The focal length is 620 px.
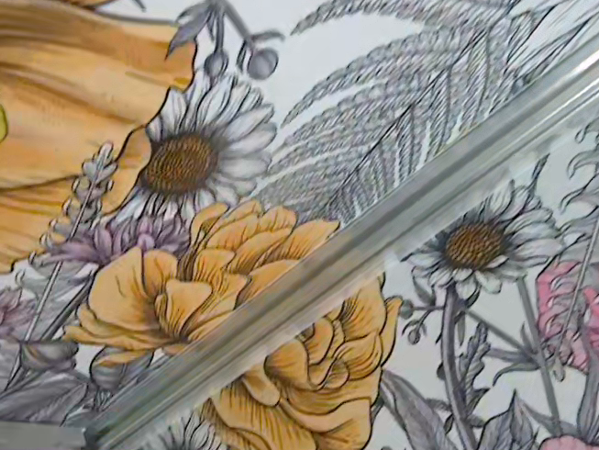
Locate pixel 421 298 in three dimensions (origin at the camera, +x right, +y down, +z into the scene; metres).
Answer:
(0.109, 0.064, 0.559)

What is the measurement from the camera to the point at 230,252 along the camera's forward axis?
52.8 cm

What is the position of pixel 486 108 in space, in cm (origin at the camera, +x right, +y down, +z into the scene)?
(15.3, -8.5, 53.8)

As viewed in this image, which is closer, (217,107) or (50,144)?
(50,144)

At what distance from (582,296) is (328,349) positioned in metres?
0.22

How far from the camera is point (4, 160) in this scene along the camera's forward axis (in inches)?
14.06

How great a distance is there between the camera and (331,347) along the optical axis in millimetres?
585

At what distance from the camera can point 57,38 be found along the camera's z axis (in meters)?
0.32

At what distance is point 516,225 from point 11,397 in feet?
1.55

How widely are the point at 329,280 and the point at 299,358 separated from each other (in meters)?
0.08

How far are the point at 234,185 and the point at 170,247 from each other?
0.07 meters

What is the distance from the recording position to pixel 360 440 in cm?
54.4

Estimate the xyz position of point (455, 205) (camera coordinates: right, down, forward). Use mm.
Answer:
(136, -13, 561)

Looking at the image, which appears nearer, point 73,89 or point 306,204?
point 73,89

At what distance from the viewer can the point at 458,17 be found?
44.4cm

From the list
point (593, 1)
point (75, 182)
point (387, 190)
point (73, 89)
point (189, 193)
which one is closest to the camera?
point (73, 89)

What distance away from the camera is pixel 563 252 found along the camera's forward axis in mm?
515

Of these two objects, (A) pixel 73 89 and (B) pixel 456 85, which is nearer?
(A) pixel 73 89

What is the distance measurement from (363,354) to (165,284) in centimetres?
19.1

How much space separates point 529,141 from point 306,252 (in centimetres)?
21.0

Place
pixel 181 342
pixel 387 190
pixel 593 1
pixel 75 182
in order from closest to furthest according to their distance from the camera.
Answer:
1. pixel 75 182
2. pixel 593 1
3. pixel 387 190
4. pixel 181 342

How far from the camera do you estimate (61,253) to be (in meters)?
0.43

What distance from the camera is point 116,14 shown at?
12.95 inches
